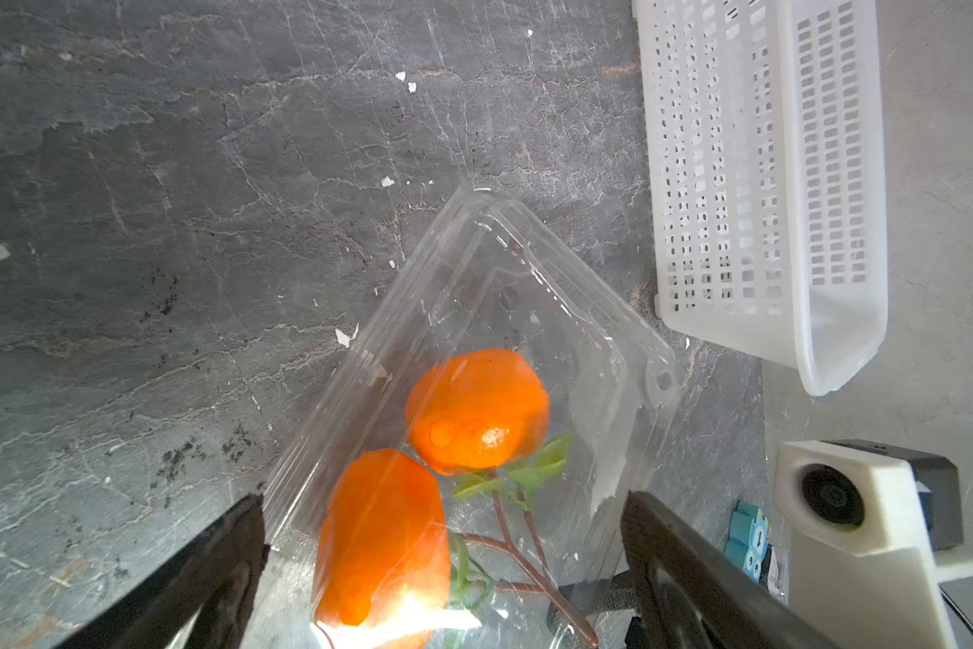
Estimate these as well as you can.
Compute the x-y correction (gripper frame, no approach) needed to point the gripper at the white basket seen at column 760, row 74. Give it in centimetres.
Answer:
Right by 18.4 cm, then up by 10.8 cm
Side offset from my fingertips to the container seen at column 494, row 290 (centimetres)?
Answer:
Right by 2.9 cm
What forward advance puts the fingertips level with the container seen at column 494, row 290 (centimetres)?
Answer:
14.1 cm
